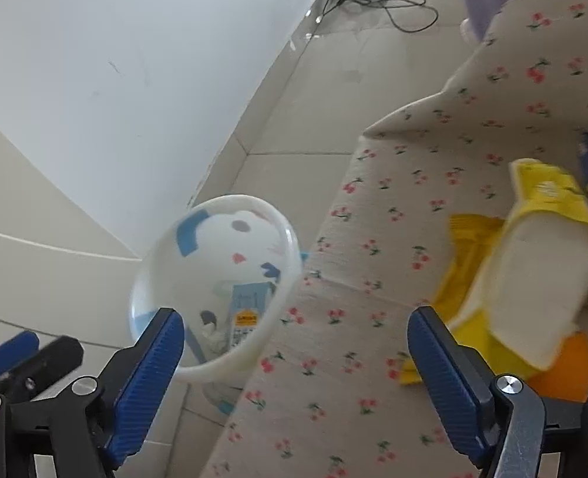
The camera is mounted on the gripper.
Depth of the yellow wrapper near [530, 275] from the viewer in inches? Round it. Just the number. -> 6
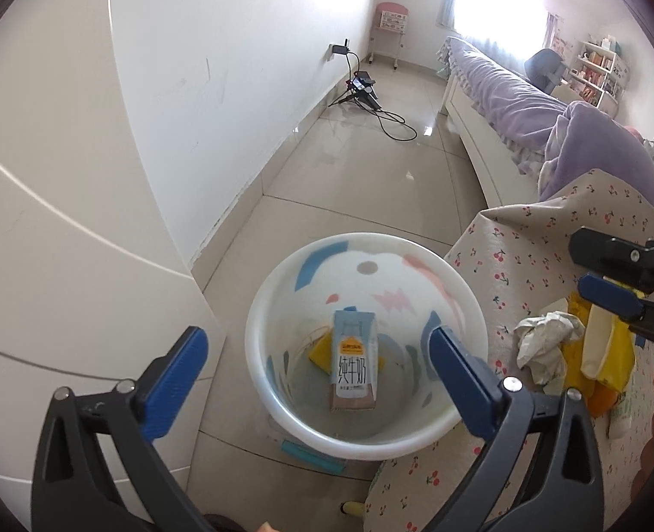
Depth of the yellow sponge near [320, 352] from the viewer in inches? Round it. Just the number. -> 13
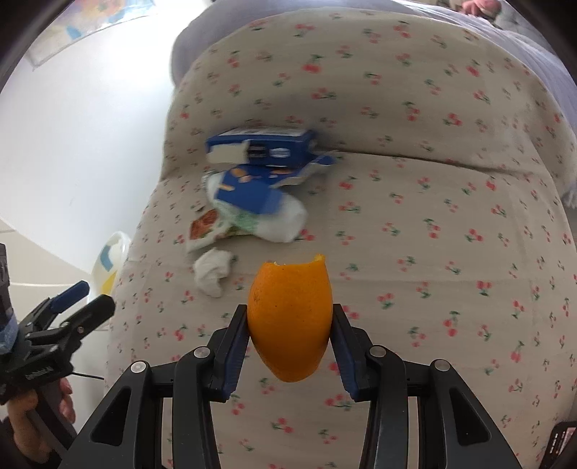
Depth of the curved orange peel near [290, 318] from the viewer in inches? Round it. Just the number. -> 4
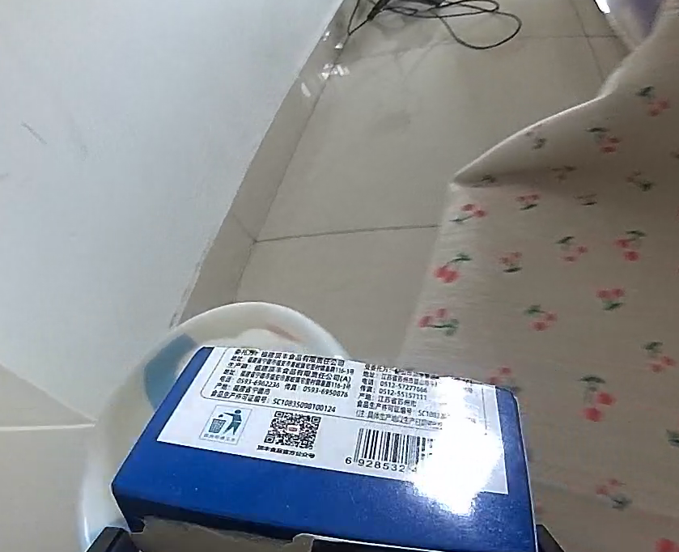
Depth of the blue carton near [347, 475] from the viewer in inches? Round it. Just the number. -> 4
